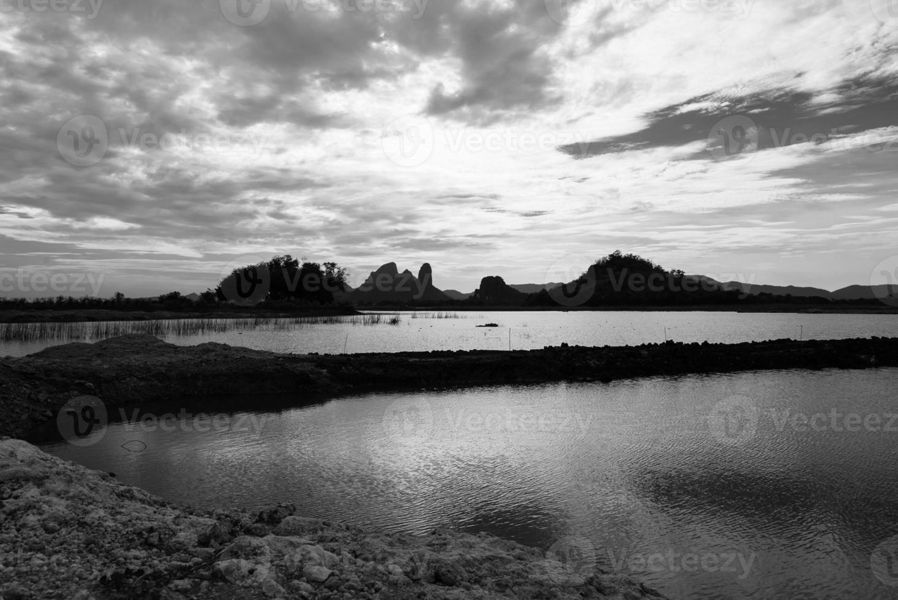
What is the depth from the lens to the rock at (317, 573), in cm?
417.6
